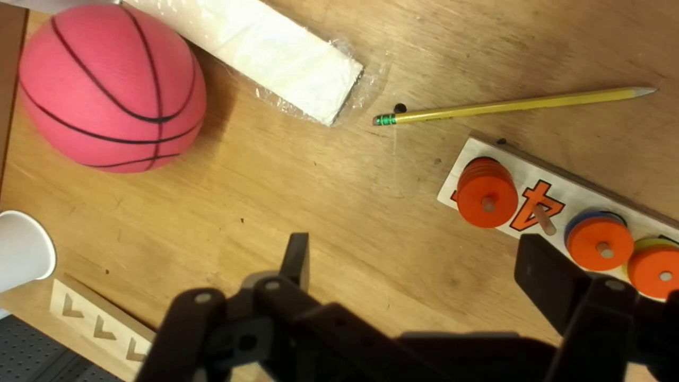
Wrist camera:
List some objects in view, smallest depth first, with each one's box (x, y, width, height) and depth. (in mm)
pink basketball: [19, 5, 187, 167], 240 mm
wooden number stacking toy: [457, 158, 61, 70], 245 mm
orange disc: [628, 246, 51, 54], 254 mm
orange disc: [567, 218, 67, 53], 258 mm
white plastic-wrapped block: [127, 0, 236, 126], 281 mm
white paper cup: [0, 211, 56, 81], 433 mm

